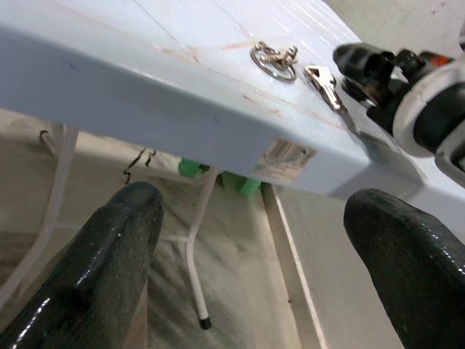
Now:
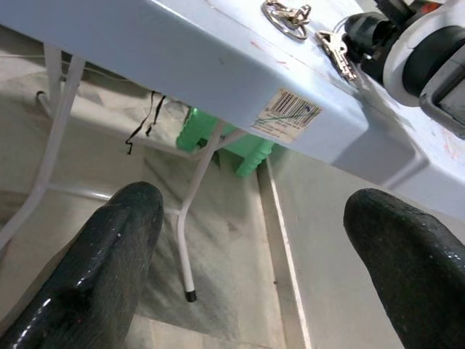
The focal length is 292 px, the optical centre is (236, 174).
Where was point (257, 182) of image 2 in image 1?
[262, 199]
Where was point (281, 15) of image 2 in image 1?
[270, 59]
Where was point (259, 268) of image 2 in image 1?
[271, 288]
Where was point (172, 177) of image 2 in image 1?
[177, 203]
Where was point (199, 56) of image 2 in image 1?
[195, 118]
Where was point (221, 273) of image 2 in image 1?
[234, 296]
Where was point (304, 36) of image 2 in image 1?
[293, 76]
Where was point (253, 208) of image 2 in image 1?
[261, 226]
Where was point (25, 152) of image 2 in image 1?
[32, 192]
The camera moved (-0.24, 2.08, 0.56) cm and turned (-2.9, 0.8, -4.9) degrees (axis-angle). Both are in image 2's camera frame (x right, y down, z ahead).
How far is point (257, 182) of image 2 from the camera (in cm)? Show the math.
Same point in image 1: (262, 199)
Lens distortion: small
With the camera's turn undone = (262, 199) rotated by (2.9, -0.8, 4.9) degrees = (256, 186)
Shift in y = 186 - 182 = 4 px, too small to triangulate
Depth by eye ≈ 119.6 cm
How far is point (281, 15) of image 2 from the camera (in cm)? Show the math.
Same point in image 1: (270, 59)
Lens distortion: small
With the camera's turn undone = (270, 59) rotated by (2.9, -0.8, 4.9) degrees = (277, 45)
Shift in y = 45 - 15 = 30 px
Pixels from centre = 45 - 174 = -129 px
Depth = (focal length · move down - pixels from centre · move ahead) / shift = (292 · 2.08 - (-129) · 0.56) / 30 = (607.36 - (-72.24)) / 30 = 679.6 / 30 = 22.7 cm
